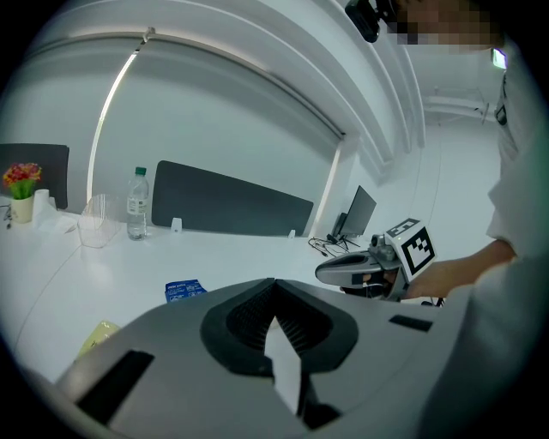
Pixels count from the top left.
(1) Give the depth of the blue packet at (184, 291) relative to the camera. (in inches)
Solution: 8.4 inches.
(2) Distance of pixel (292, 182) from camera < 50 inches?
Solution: Yes.
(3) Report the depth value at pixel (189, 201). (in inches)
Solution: 16.6 inches.
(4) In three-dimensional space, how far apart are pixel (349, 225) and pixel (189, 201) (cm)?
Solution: 98.8 centimetres.
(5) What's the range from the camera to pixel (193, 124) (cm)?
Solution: 54.0 centimetres.
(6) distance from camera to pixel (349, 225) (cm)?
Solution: 88.3 centimetres.
